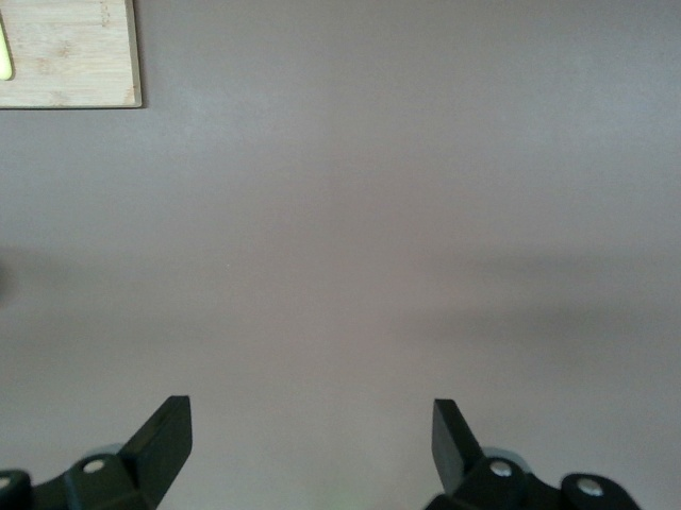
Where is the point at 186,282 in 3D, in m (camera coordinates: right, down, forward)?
(-0.214, 0.035, 0.563)

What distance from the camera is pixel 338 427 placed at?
0.598 metres

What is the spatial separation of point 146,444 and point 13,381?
67.8cm

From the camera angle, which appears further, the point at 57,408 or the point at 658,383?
the point at 57,408

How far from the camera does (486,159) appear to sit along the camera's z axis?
0.505 m

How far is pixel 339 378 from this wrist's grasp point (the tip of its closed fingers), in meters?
0.432

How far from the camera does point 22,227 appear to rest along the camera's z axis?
56.0 cm

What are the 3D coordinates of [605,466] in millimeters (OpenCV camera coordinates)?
(377, 302, 585)

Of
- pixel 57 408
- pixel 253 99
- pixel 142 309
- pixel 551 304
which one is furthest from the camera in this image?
pixel 57 408

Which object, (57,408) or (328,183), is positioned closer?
(328,183)

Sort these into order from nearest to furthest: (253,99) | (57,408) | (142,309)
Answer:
1. (253,99)
2. (142,309)
3. (57,408)

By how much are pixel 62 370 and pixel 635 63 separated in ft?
2.827

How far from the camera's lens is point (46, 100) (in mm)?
511

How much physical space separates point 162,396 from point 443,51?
604 millimetres

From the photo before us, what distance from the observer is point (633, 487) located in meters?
0.589

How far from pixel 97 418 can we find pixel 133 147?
41.1 cm

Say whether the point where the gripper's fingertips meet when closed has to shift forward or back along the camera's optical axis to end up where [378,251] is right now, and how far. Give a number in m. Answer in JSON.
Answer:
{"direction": "forward", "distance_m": 0.374}

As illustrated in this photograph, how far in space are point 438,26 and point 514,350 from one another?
16.60 inches

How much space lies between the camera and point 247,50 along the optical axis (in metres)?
0.494

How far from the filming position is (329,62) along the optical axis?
49.2cm

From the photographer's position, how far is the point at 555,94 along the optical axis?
0.484 m

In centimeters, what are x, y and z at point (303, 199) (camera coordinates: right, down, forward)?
(-5.1, -7.4, 52.9)

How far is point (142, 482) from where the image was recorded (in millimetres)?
114

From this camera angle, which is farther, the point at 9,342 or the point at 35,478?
the point at 35,478

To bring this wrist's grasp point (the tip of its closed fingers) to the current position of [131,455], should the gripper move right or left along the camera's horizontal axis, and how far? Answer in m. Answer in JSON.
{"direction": "left", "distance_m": 0.048}

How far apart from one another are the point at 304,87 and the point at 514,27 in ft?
0.832

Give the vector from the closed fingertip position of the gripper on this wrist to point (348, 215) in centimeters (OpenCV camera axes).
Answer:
(1.8, -11.3, 36.6)
